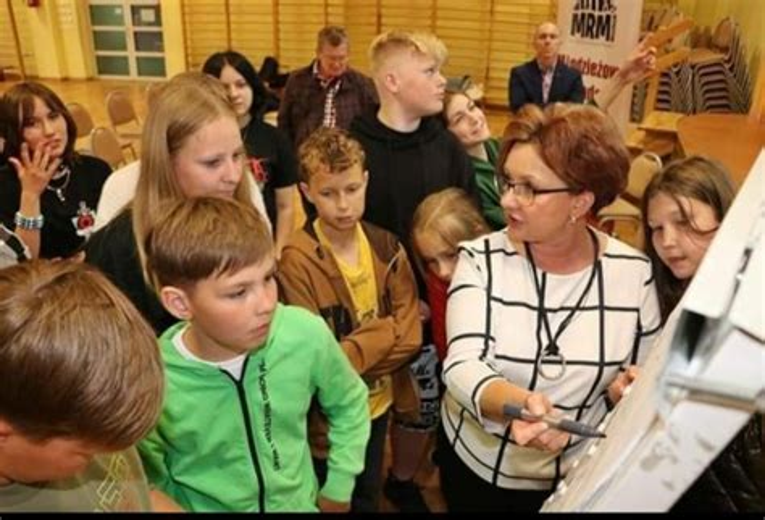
**Question:** Range to the spot at pixel column 288, row 281?
**Answer:** 2.03m

**Question:** I need to know which is nearer the camera, the pen in hand or the eyeglasses at column 528, row 189.
**Answer:** the pen in hand

**Question:** For this image, determine the depth of the necklace at column 552, row 338.
**Answer:** 1.66m

